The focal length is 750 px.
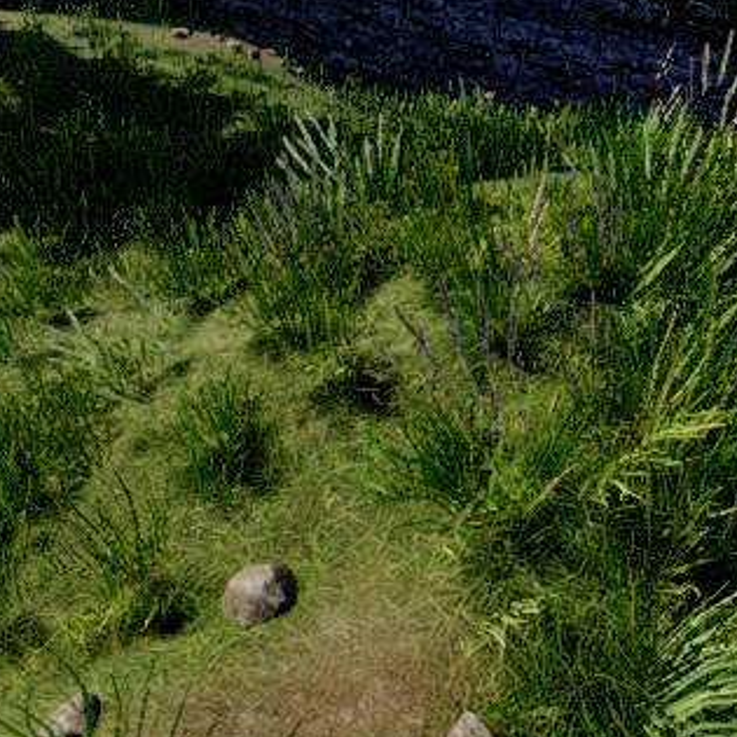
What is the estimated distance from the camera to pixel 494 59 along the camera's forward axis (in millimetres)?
16750

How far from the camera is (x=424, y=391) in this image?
4.32m

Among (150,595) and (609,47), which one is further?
(609,47)

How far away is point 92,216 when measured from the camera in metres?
8.51

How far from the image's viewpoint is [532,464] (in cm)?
382

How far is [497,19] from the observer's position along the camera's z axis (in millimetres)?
16668

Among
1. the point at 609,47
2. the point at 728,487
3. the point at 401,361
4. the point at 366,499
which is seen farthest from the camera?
the point at 609,47

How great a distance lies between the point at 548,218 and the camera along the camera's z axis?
210 inches

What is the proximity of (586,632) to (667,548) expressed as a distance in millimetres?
527

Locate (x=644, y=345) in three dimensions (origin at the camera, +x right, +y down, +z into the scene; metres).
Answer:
(1.47, -0.13, 3.88)

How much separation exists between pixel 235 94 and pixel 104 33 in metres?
2.96

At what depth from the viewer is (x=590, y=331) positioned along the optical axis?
14.3 ft

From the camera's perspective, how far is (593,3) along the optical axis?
16061mm

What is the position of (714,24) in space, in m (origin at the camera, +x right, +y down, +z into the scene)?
(7.48, -7.43, 15.23)

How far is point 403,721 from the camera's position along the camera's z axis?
117 inches

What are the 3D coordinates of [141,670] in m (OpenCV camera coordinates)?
(-0.99, 1.32, 3.48)

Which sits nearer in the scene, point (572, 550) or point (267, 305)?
point (572, 550)

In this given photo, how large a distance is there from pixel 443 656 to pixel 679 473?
1334 millimetres

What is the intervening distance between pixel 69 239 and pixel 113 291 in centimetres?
119

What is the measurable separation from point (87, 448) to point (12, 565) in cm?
79

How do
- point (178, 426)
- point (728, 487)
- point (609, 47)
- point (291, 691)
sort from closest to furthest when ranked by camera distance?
point (291, 691)
point (728, 487)
point (178, 426)
point (609, 47)

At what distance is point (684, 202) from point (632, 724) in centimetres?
321

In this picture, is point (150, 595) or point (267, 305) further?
point (267, 305)
